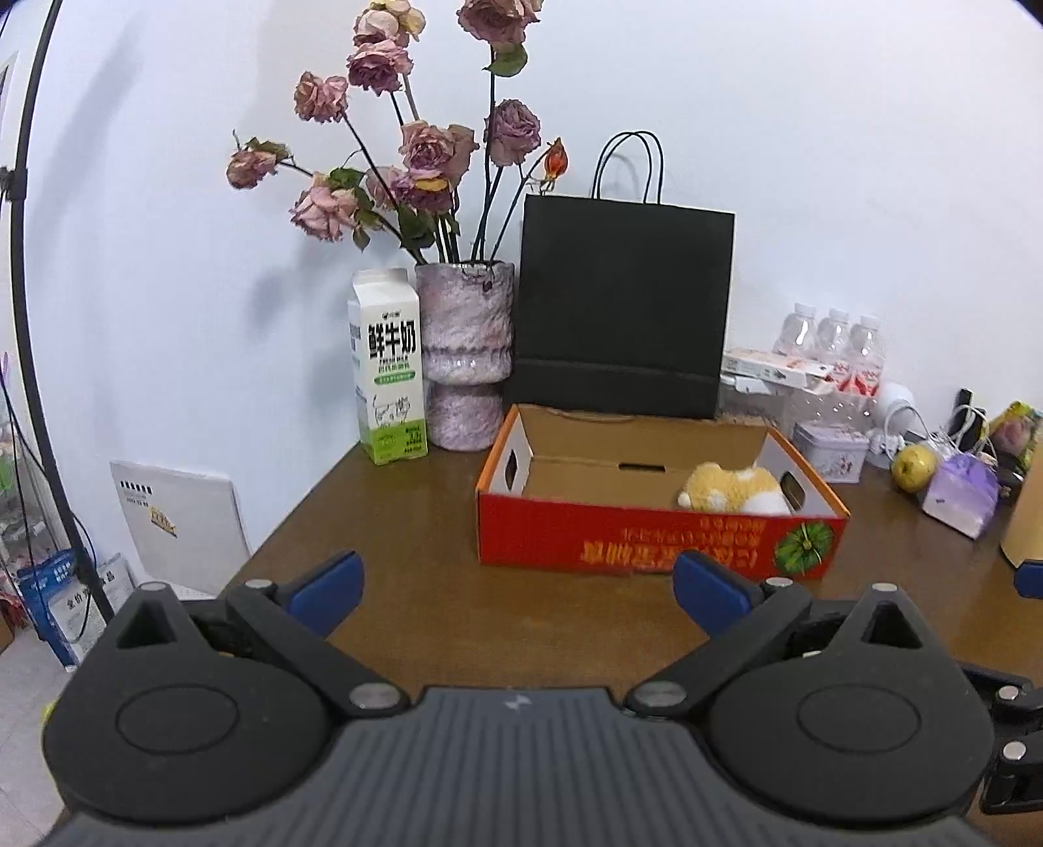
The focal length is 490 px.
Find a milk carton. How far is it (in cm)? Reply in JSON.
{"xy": [385, 304], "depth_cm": 52.0}
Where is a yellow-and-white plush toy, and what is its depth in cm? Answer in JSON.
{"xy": [711, 489], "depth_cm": 44.9}
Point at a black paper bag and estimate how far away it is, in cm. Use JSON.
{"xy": [620, 307], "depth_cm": 53.9}
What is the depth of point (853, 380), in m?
0.59
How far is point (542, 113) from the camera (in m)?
0.56
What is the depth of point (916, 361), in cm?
60.4
